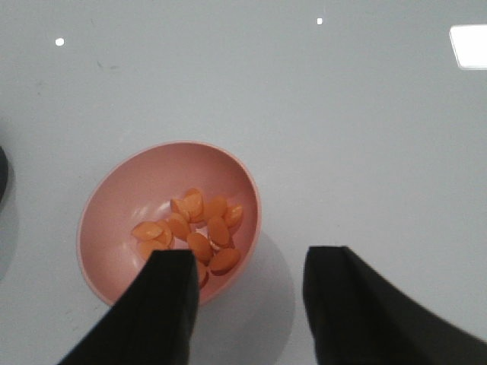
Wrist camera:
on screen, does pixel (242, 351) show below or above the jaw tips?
Below.
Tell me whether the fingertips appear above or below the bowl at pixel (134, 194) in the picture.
Below.
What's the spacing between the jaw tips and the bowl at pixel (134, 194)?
Roughly 22.5 cm.
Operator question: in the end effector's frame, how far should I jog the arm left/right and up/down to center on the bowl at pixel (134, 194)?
Left by 9.6 cm, down by 5.8 cm.
